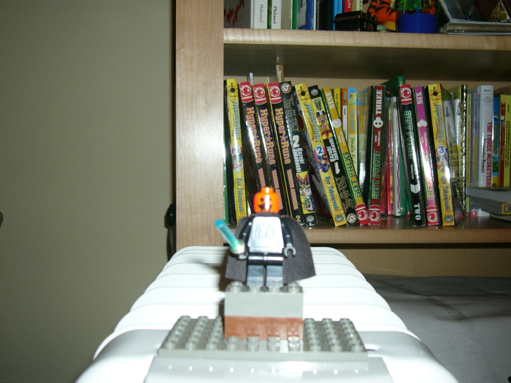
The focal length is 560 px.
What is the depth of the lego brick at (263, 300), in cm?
23.7
